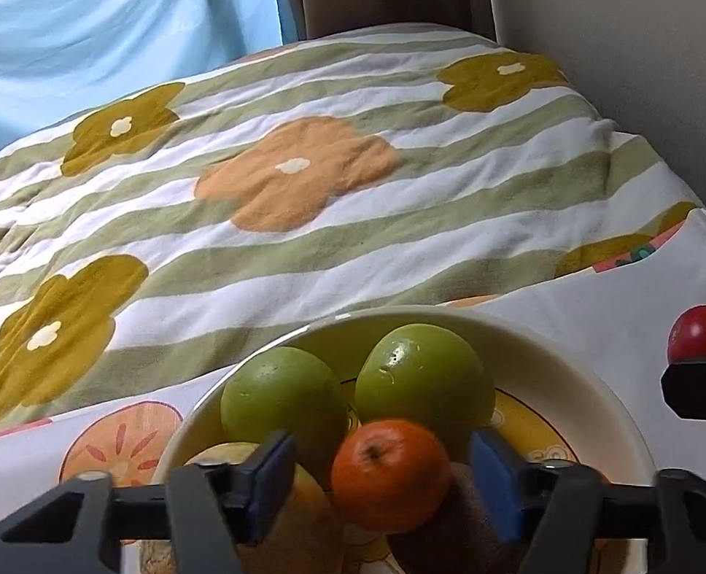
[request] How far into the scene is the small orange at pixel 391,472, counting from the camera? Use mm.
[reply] approx. 146 mm
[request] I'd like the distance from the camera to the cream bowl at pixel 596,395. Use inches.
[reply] approx. 8.0 in
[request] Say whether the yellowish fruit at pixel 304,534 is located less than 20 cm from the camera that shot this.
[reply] yes
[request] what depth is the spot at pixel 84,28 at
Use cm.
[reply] approx. 120.2 cm
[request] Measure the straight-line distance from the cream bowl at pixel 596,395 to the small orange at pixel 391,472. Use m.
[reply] approx. 0.105 m
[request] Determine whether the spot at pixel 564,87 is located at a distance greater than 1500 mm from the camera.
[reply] no
